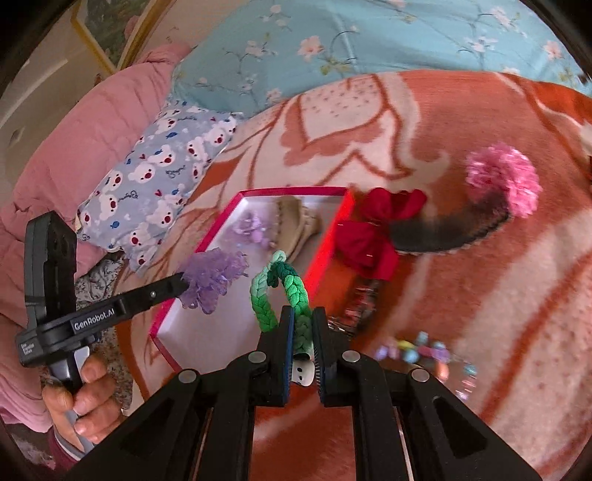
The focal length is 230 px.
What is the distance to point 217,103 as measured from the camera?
0.582m

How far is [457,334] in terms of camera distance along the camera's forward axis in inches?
5.20

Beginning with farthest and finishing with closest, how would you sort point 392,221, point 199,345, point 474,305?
point 199,345 → point 392,221 → point 474,305

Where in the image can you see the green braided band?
(283, 296)

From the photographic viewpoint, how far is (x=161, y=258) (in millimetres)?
463

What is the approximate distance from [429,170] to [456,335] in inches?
8.64

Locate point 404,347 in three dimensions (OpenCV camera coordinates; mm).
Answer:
(77, 70, 147)

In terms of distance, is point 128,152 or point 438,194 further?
point 128,152

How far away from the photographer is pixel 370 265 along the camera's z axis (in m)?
0.211

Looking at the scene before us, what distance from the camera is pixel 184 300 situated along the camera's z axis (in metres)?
0.180

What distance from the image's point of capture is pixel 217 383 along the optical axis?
0.229 ft

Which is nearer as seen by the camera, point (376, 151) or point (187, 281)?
point (187, 281)

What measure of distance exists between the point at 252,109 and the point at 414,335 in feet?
2.240

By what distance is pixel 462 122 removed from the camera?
243 mm

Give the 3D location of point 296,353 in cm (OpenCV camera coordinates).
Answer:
(-0.2, 5.2, 11.1)

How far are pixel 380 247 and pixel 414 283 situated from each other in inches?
1.95

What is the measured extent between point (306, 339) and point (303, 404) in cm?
10.8

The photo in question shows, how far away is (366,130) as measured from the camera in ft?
1.149
